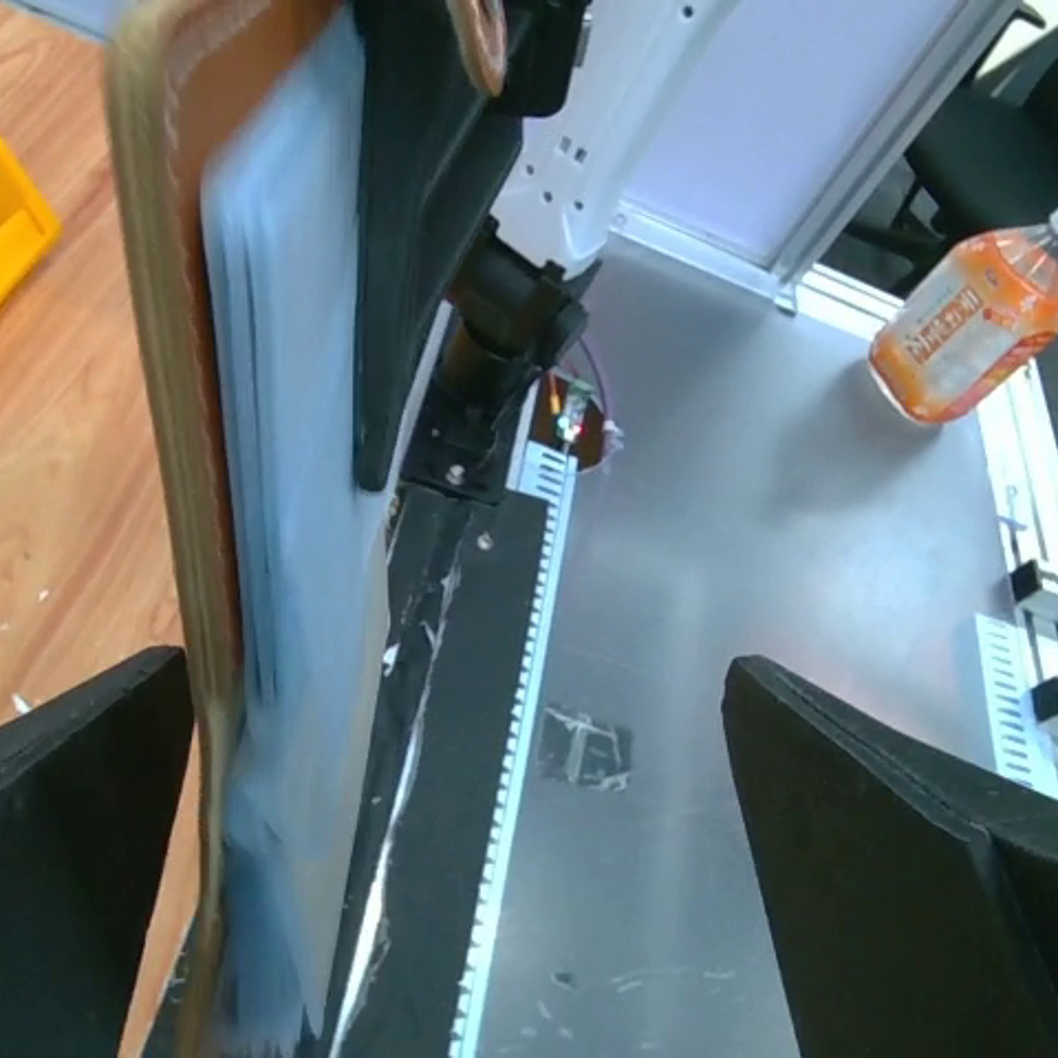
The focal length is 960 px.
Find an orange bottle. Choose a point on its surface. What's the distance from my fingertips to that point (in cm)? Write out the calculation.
Where the fingertips would meet: pixel (450, 657), depth ≈ 14.9 cm
Orange bottle: pixel (986, 309), depth ≈ 74.0 cm
Forward = object depth - fingertip depth = 74.0 - 14.9 = 59.1 cm
Right of the fingertips ≈ 41.7 cm
Down from the fingertips ≈ -19.8 cm
Distance = √(forward² + right² + down²) = √(59.1² + 41.7² + (-19.8)²) = 75.0 cm
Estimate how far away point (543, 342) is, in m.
0.59
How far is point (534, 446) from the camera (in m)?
0.68
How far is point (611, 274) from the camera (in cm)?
82.2
